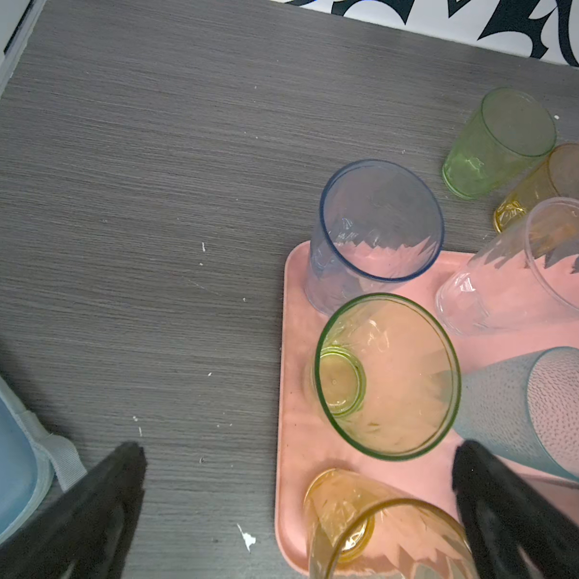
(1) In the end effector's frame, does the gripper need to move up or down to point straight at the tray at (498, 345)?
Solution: To aim directly at the tray at (498, 345), the end effector must shift, in its own frame, down.
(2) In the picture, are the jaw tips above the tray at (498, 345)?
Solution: No.
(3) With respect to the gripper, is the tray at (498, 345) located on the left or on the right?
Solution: Relative to my fingers, the tray at (498, 345) is on my right.
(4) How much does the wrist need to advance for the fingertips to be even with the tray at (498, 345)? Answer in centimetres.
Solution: The along-axis distance from the fingertips to the tray at (498, 345) works out to 21.4 centimetres.
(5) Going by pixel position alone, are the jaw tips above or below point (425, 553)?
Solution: In the 2D image, the jaw tips are above point (425, 553).
